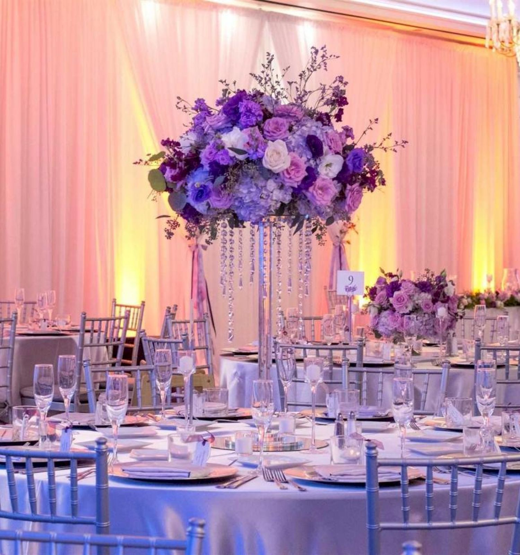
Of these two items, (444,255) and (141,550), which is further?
(444,255)

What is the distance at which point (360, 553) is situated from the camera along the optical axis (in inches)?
89.5

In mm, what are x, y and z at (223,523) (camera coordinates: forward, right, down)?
(2254, -83, 551)

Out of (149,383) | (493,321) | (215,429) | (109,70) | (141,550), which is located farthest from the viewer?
(109,70)

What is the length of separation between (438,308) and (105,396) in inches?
102

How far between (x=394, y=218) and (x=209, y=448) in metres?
9.09

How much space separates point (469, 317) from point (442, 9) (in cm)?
392

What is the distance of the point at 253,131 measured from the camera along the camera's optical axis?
3123mm

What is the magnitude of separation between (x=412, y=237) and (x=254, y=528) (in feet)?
31.5

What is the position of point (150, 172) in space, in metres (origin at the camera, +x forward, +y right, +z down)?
(3.33, -0.36, -0.35)

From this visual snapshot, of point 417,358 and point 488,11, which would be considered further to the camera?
point 488,11

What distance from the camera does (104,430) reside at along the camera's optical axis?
3.15m

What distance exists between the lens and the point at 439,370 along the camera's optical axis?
4.35 m

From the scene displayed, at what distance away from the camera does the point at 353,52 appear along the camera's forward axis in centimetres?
1108

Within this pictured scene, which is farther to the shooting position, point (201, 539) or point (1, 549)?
point (1, 549)

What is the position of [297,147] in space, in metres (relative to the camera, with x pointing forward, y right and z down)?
(3.18, 0.12, -0.41)

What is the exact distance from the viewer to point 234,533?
2.25 metres

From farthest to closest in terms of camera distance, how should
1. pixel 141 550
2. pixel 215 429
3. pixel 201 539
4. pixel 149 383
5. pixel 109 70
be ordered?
pixel 109 70
pixel 149 383
pixel 215 429
pixel 141 550
pixel 201 539

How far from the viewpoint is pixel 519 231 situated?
12.9 meters

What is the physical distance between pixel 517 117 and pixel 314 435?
34.7ft

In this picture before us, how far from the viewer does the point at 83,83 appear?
9172 millimetres

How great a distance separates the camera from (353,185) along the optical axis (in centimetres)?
328

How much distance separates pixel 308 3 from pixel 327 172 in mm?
7499
